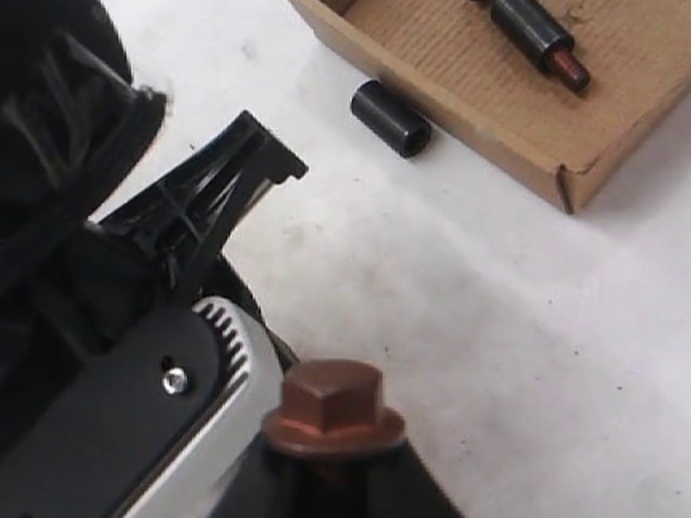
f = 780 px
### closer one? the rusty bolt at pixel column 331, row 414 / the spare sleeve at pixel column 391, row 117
rusty bolt

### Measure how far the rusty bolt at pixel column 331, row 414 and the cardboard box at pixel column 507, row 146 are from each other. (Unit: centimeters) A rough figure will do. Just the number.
19

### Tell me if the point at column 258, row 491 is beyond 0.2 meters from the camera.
No.

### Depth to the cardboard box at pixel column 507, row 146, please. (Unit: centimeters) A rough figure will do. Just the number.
27

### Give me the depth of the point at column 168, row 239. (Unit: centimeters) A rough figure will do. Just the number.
23

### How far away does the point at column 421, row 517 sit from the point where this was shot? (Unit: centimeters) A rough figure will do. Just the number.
9

